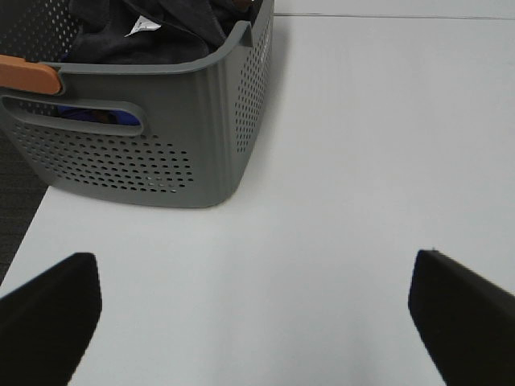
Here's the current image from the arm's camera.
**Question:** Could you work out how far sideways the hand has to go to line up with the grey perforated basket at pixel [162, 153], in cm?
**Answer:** 8.0 cm left or so.

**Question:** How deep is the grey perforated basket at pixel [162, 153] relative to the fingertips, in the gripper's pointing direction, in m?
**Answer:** Estimated 0.237 m.

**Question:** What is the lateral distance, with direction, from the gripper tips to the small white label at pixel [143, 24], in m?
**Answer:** Roughly 0.122 m left for the small white label at pixel [143, 24].

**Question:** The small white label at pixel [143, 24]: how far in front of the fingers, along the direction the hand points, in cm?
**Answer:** That'd be 38.4 cm.

